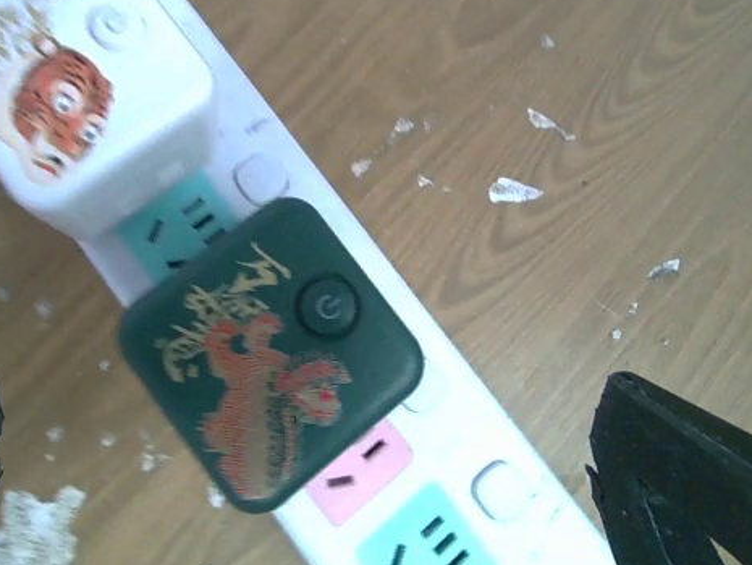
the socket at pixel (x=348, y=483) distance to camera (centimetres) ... 19.5
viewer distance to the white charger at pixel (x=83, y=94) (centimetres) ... 15.0
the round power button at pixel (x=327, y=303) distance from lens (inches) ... 5.7
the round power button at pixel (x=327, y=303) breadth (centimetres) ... 1.4
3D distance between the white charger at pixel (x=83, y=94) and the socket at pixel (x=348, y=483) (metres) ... 0.139
